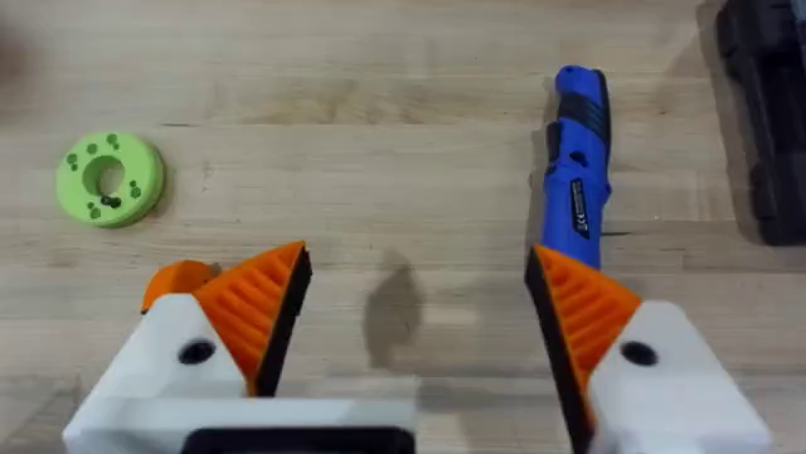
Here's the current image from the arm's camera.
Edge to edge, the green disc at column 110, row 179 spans 3.7 inches.
